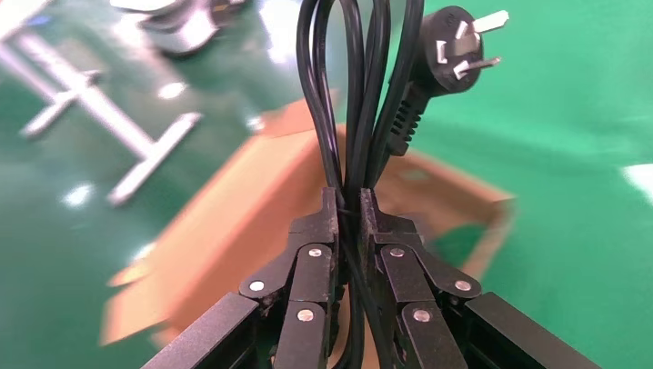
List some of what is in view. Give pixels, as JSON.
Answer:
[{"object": "pronged plug", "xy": [457, 54]}, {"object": "power cord", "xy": [354, 94]}]

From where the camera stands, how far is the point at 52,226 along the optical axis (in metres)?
1.639

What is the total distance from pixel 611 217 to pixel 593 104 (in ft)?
0.378

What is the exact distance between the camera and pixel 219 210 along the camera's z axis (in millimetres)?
408

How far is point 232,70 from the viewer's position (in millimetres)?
1906

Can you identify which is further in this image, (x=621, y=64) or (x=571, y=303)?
(x=621, y=64)

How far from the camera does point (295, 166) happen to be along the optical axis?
1.230 ft

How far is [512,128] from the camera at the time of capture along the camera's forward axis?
14.95 inches

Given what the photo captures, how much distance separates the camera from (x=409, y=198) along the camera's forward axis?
368 mm

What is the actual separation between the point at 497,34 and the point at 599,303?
300mm

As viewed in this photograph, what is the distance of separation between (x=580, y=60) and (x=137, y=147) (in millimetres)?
1756

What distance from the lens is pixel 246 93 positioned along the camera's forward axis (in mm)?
1789

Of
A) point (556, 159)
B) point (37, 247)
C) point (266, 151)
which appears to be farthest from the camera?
point (37, 247)

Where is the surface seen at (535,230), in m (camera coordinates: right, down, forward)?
(0.173, 0.038, 0.325)

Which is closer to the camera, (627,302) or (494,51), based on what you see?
(627,302)

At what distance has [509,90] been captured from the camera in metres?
0.402

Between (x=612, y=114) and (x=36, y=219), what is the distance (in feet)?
6.627

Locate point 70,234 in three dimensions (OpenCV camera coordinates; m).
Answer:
(-1.041, 0.206, 1.587)
